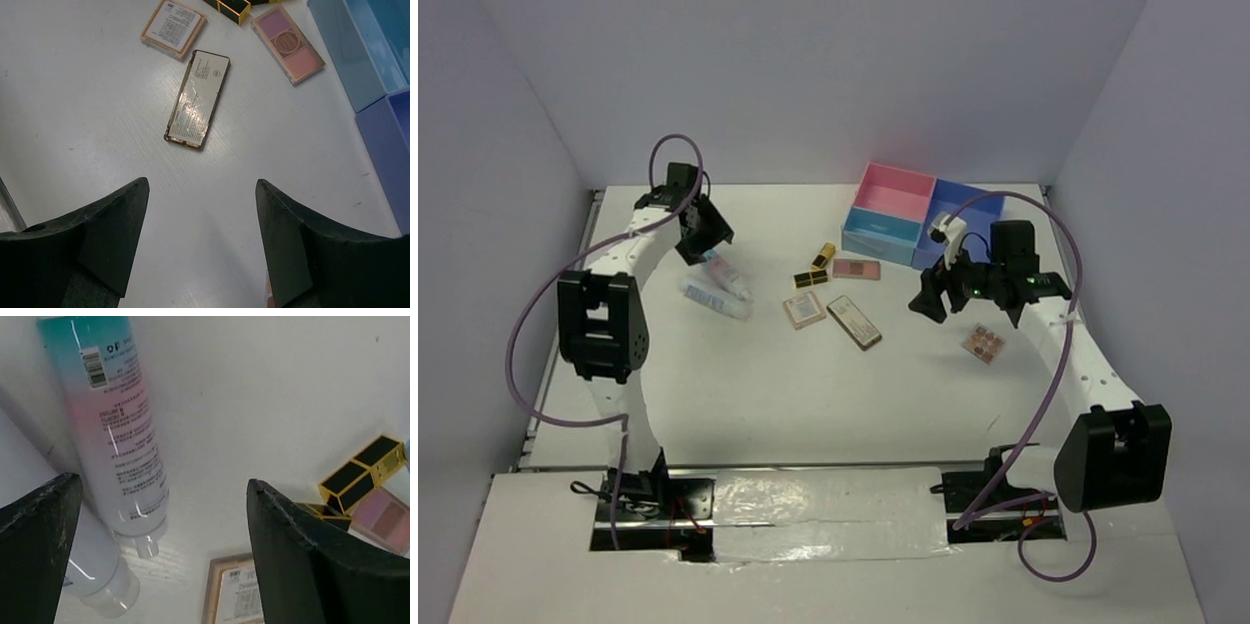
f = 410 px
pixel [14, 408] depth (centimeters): 21.3
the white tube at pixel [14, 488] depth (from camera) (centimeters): 19.2
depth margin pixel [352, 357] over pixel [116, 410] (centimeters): 11.2
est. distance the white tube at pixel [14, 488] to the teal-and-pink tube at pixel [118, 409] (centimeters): 6.3
